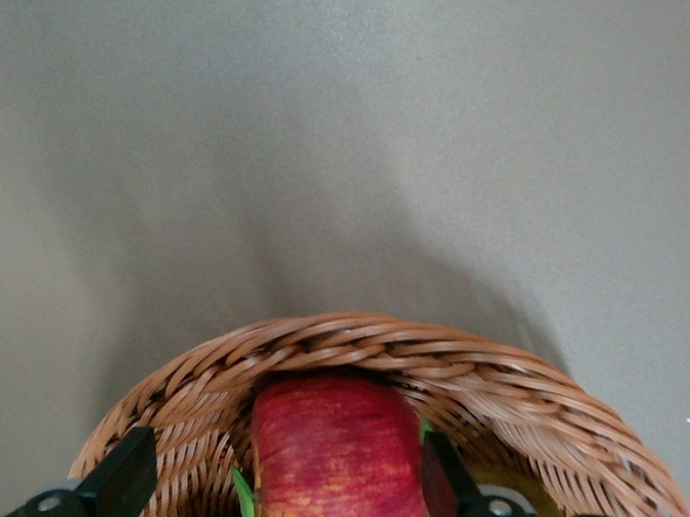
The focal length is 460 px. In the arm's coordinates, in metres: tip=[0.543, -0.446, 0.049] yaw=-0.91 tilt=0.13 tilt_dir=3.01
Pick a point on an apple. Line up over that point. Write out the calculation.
Apple: pixel (336, 467)
Where the gripper would land: (290, 457)
Gap right in the image ~ 0.018 m
Gap up in the image ~ 0.012 m, ignoring height (the point only appears below the landing spot because of the viewpoint)
Image right, in the arm's axes = (cos(yaw), sin(yaw)) = (cos(-0.91), sin(-0.91)) = (0.614, -0.790)
Image up, in the arm's axes = (-sin(yaw), cos(yaw)) = (0.790, 0.614)
Move = gap right * image right + gap up * image up = 0.018 * (0.614, -0.790) + 0.012 * (0.790, 0.614) = (0.021, -0.007) m
Goal = tip + move = (0.543, -0.446) + (0.021, -0.007) = (0.564, -0.453) m
Length of the move = sqrt(0.021**2 + (-0.007)**2) = 0.022 m
Already lined up (within 0.02 m)? 0.022 >= 0.02, so no
